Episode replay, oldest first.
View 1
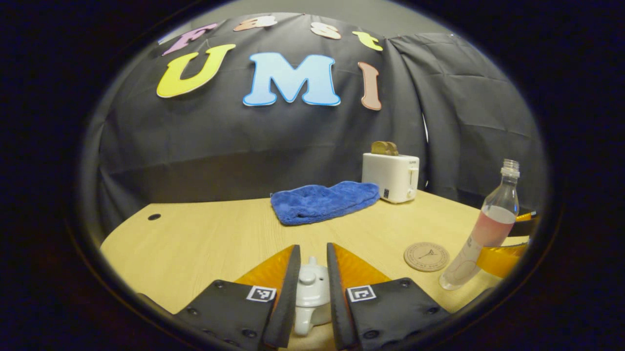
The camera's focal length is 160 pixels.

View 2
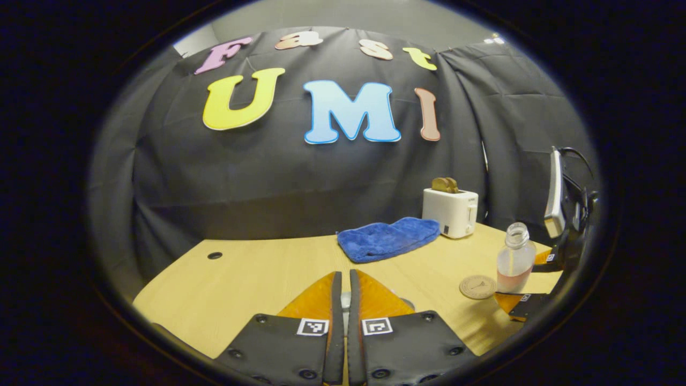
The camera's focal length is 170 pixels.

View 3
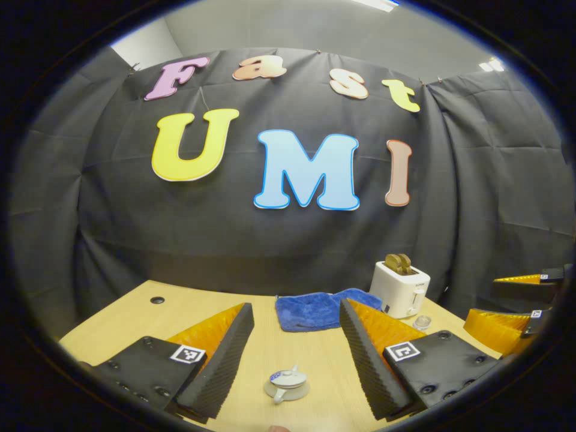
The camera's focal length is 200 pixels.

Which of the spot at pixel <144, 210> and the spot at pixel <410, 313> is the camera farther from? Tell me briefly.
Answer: The spot at pixel <144, 210>.
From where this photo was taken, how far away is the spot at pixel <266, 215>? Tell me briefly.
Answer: That's 26.3 in.
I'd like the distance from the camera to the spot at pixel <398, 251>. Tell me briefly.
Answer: It's 28.7 in away.
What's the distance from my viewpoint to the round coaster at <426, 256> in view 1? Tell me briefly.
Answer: Its depth is about 7.6 in.
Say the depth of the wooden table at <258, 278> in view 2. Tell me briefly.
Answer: That's 14.2 in.
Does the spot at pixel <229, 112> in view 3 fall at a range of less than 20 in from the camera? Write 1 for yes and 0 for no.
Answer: 0
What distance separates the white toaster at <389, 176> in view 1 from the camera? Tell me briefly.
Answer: Estimated at 18.6 in.
